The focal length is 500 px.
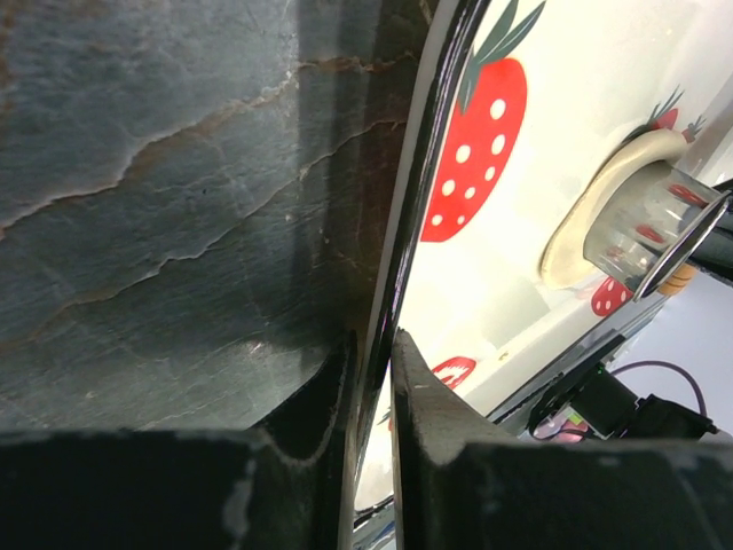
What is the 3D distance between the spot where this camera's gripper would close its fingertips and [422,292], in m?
0.023

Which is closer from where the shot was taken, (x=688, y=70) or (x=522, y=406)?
(x=688, y=70)

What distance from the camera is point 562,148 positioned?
16.0cm

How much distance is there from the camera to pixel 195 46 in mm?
67

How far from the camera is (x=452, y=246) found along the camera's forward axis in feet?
0.500

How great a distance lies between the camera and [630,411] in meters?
0.546

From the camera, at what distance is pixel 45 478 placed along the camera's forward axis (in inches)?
1.27

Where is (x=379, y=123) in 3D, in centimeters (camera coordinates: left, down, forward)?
(-0.3, -3.0, 9.9)

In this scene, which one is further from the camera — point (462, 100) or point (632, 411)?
point (632, 411)

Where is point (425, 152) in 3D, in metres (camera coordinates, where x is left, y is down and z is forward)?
(-0.012, -0.025, 0.103)

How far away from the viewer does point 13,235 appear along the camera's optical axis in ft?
0.223

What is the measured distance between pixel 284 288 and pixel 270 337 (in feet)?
0.054

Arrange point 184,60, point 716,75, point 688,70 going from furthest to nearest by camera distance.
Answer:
point 716,75, point 688,70, point 184,60

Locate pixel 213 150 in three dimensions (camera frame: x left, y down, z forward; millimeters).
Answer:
(24, -20, 79)

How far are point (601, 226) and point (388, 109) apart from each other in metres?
0.160

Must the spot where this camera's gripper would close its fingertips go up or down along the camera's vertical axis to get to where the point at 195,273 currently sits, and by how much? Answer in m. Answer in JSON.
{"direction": "up", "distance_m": 0.019}

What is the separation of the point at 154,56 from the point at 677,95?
0.209 m

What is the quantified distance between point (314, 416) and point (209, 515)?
0.053 meters

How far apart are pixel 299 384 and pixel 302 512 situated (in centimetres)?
11.1

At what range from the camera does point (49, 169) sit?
2.58 inches

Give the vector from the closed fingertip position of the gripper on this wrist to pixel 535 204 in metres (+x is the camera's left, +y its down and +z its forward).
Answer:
(-0.057, -0.044, 0.025)

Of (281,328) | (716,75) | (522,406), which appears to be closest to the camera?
(281,328)

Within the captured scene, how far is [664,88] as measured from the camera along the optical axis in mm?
184

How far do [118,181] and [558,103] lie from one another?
0.116m

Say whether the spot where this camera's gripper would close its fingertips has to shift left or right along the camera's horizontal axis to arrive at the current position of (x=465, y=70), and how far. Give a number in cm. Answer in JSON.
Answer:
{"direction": "right", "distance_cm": 1.8}

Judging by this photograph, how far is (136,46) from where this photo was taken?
0.062 m

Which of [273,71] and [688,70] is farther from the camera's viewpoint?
[688,70]
